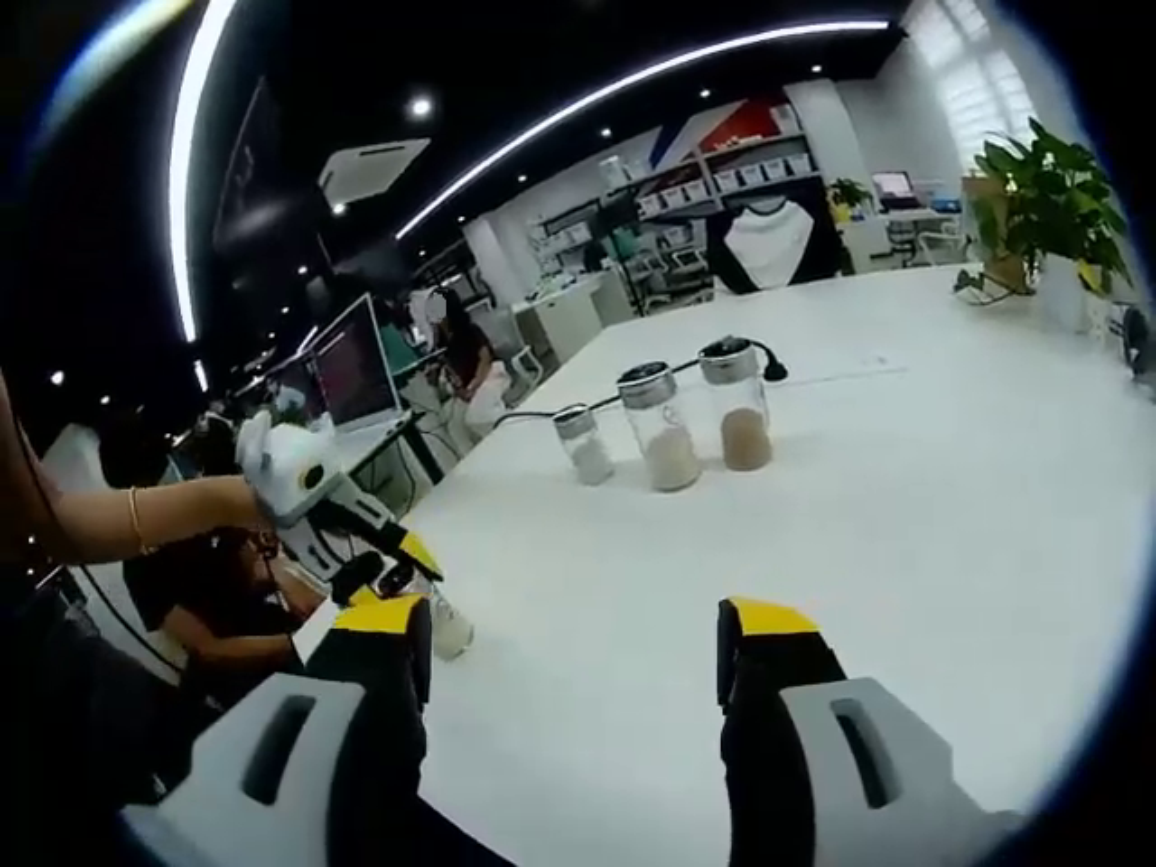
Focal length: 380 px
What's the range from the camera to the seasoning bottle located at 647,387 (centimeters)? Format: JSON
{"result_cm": 33.0}
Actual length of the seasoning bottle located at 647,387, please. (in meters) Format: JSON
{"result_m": 0.127}
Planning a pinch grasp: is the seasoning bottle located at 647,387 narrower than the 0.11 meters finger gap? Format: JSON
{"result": true}
